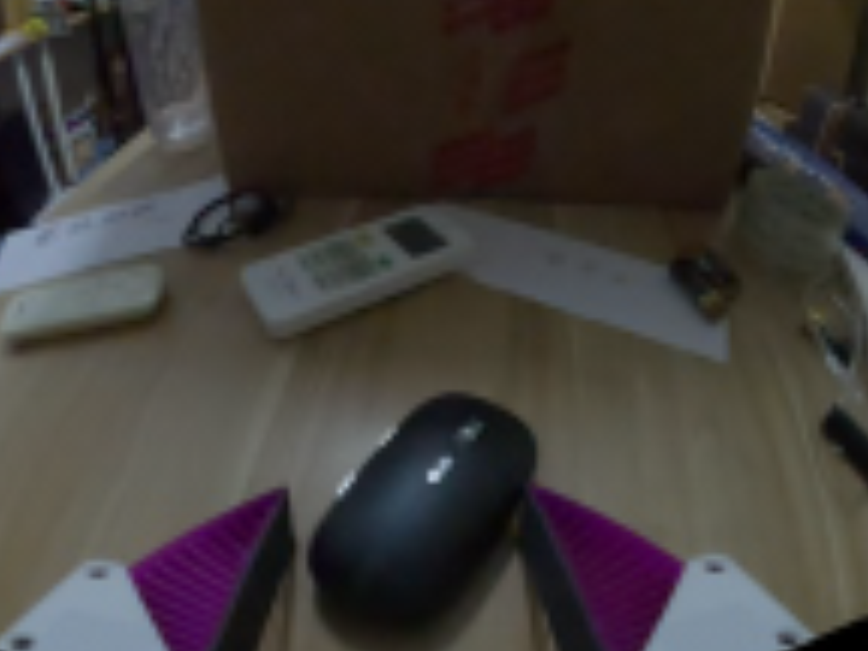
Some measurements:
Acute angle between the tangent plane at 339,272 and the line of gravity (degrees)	88 deg
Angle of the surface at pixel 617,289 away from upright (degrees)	90 deg
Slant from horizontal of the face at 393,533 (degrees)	11 deg
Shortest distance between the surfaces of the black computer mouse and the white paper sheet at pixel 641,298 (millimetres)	109 mm
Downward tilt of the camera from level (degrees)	43 deg
